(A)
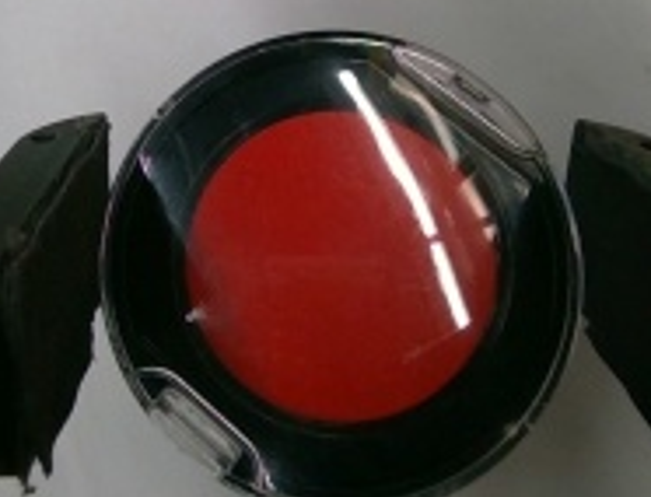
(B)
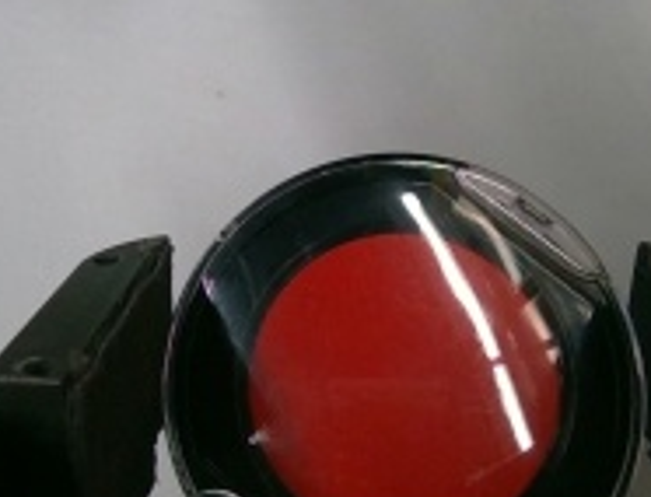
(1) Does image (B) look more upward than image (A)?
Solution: yes
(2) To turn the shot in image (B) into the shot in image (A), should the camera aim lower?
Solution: yes
